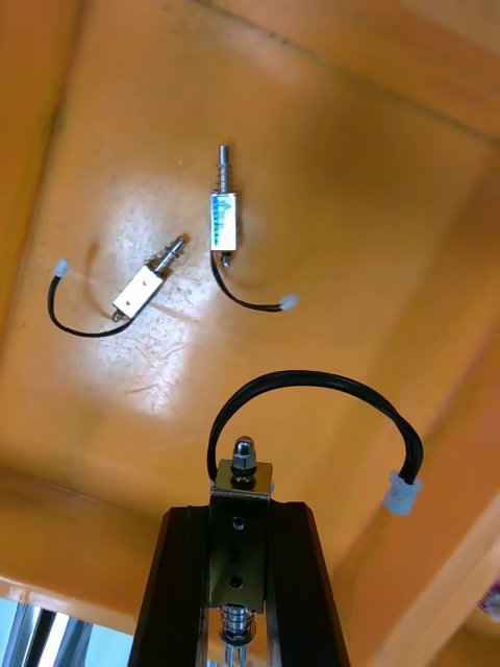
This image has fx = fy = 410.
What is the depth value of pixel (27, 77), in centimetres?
18.4 centimetres

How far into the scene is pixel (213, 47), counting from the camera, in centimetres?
19.9 centimetres

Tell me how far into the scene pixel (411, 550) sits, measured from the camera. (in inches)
9.3 inches

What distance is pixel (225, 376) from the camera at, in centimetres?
25.3 centimetres

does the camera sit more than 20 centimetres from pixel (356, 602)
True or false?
true

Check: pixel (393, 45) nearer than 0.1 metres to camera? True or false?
false

